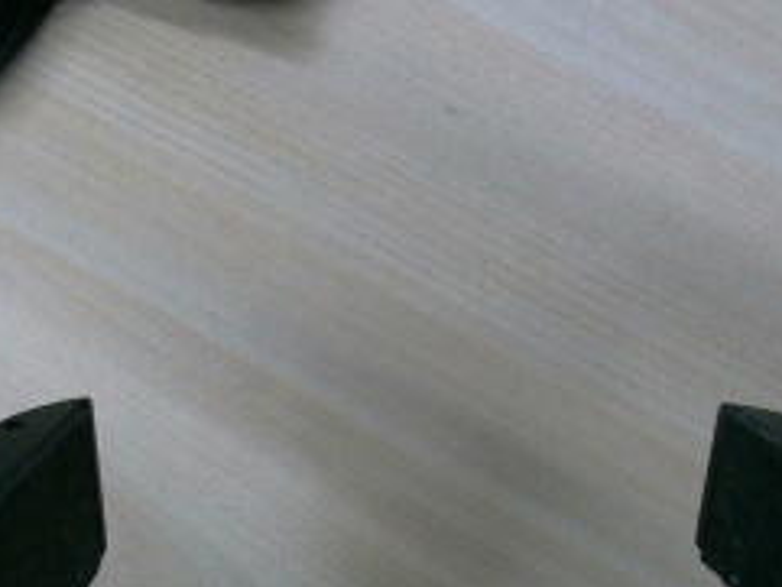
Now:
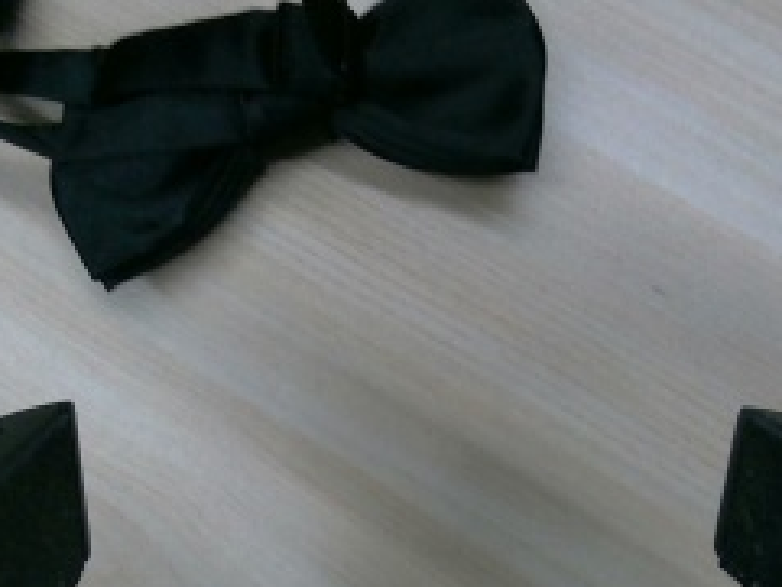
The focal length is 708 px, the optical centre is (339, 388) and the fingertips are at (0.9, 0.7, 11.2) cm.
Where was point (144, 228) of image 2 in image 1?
out of view
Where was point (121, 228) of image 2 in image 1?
out of view
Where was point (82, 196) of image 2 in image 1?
out of view
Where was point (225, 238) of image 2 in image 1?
[15, 81]
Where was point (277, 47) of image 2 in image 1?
out of view
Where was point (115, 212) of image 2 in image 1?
out of view
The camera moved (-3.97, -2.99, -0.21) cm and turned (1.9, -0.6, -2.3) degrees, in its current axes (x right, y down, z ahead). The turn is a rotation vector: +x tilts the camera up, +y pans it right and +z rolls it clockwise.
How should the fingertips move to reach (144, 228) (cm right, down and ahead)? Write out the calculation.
Match in image 1: out of view, so can't triangulate
Estimated depth ≈ 15.0 cm
Right of the camera = (x - centre x) · depth / focal length = (144 - 339) · 15.0 / 708 = -4.1 cm
Down from the camera = (y - centre y) · depth / focal length = (228 - 388) · 15.0 / 708 = -3.4 cm
Offset = (right, down, depth) - fingertips = (-4.1, -3.4, 15.0) - (0.9, 0.7, 11.2) = (-5.0, -4.1, 3.8) cm
Between the fingers? no
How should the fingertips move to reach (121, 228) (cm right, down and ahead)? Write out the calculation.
Match in image 1: out of view, so can't triangulate
Estimated depth ≈ 15.0 cm
Right of the camera = (x - centre x) · depth / focal length = (121 - 339) · 15.0 / 708 = -4.6 cm
Down from the camera = (y - centre y) · depth / focal length = (228 - 388) · 15.0 / 708 = -3.4 cm
Offset = (right, down, depth) - fingertips = (-4.6, -3.4, 15.0) - (0.9, 0.7, 11.2) = (-5.5, -4.1, 3.8) cm
Between the fingers? no
